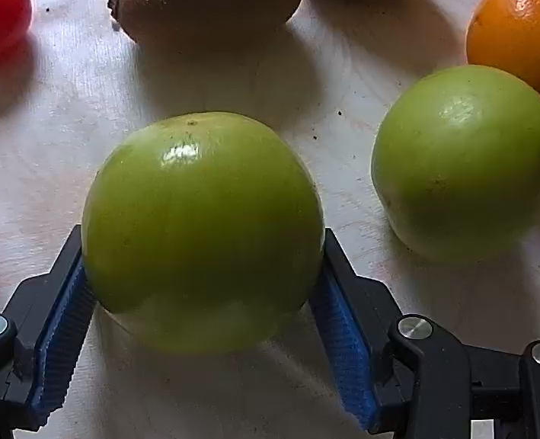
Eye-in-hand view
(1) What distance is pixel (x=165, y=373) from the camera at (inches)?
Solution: 4.6
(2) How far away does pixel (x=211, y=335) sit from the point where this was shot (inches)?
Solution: 3.3
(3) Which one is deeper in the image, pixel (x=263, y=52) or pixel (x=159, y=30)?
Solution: pixel (x=263, y=52)
